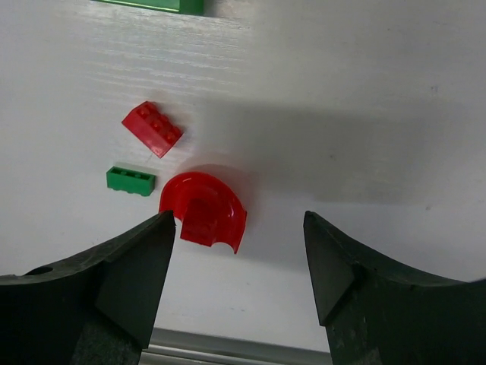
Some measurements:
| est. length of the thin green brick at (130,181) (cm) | 2.6 |
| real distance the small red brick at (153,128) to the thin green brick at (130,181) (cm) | 4.1 |
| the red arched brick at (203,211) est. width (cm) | 4.8 |
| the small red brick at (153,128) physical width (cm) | 2.3 |
